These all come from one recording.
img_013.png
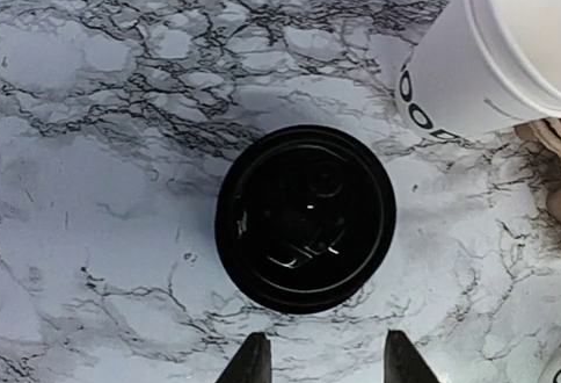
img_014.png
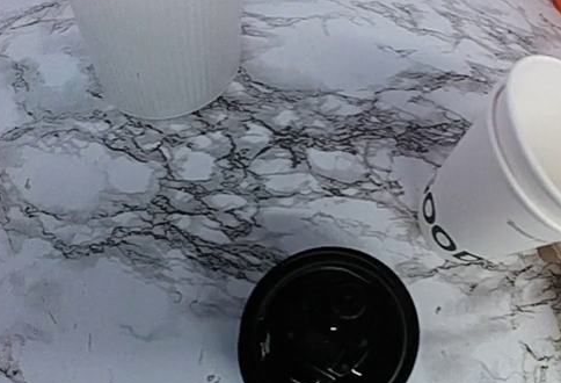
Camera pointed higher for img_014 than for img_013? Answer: yes
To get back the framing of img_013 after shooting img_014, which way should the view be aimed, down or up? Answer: down
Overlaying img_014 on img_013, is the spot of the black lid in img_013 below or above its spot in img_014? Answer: above
